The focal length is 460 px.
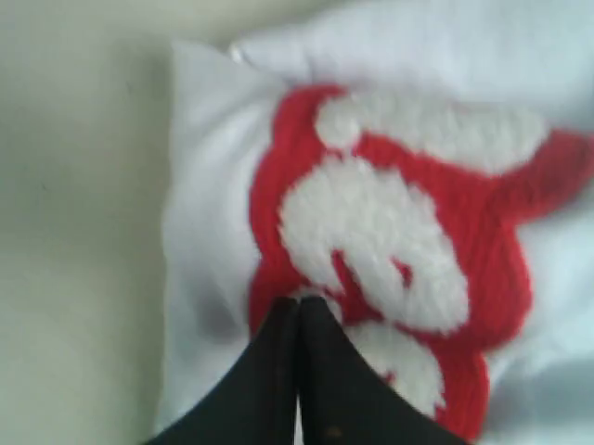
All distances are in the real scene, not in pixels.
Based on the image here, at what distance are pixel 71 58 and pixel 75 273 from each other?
94mm

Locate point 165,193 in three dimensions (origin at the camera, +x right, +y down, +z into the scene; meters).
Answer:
(-0.052, -0.004, 0.182)

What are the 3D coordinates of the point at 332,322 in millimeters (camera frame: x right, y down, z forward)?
(8, 26, 101)

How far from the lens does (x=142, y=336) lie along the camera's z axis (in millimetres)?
188

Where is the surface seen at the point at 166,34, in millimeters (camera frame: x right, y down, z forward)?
(-50, -66, 179)

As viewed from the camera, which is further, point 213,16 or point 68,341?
point 68,341

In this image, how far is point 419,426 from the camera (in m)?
0.065

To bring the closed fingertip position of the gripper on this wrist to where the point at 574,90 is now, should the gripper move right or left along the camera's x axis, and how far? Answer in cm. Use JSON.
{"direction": "right", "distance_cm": 7.2}

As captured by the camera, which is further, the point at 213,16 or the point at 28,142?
the point at 28,142

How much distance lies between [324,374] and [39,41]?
0.200 m

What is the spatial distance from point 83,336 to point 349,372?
0.161 m

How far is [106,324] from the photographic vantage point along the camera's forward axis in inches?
7.73

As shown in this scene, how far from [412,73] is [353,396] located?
0.313 feet

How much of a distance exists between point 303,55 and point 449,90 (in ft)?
0.149

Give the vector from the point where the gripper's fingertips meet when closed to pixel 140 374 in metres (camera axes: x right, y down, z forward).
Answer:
(-0.065, 0.036, 0.069)

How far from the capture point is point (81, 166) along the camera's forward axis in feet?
0.655

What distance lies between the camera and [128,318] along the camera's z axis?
7.52 inches

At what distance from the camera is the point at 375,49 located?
0.451ft

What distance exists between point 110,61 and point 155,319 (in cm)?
10.8

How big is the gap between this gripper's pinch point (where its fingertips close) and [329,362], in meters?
0.036

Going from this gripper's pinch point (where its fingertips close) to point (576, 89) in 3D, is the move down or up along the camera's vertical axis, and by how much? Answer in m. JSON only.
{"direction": "up", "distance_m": 0.064}

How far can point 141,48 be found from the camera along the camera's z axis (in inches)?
7.27

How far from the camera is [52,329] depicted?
0.210 meters

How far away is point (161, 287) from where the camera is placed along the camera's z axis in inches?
7.21
